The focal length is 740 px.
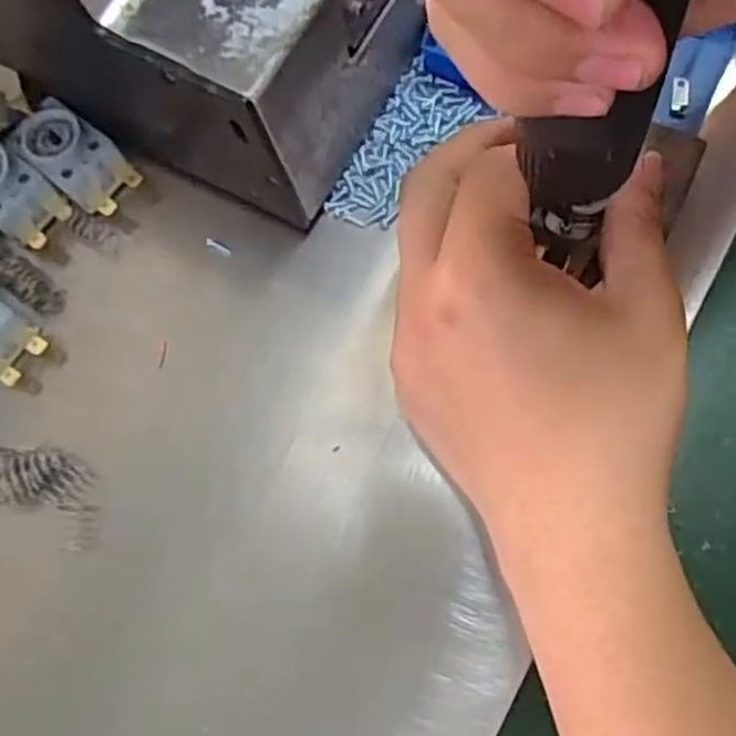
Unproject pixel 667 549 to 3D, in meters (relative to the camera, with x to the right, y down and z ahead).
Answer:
(0.084, 0.051, 0.195)

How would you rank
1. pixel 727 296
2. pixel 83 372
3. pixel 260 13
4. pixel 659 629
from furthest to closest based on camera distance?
1. pixel 83 372
2. pixel 727 296
3. pixel 260 13
4. pixel 659 629

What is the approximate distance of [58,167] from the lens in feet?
1.00

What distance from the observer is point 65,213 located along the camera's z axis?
316mm

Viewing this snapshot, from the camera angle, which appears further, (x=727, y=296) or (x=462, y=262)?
(x=727, y=296)

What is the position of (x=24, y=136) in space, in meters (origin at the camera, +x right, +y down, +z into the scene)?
(-0.128, -0.086, 0.312)

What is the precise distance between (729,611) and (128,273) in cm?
26.9

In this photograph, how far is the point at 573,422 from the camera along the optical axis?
196 millimetres

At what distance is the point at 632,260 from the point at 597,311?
1.12 inches

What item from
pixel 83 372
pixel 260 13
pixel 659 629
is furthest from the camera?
pixel 83 372

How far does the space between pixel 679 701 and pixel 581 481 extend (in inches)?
2.46

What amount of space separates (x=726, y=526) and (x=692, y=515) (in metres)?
0.01

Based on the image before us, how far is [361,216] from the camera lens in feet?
0.98

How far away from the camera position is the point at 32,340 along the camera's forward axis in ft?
0.98

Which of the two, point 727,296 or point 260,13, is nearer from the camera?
point 260,13

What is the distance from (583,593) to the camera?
19.1 centimetres

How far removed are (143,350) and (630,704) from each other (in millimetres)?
238

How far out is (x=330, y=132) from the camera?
0.28 m

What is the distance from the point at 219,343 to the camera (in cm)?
33.4

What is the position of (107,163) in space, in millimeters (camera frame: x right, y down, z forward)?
(-98, -77, 309)

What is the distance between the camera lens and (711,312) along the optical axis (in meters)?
0.29

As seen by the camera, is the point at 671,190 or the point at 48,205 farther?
the point at 48,205

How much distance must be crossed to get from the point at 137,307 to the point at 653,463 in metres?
0.22
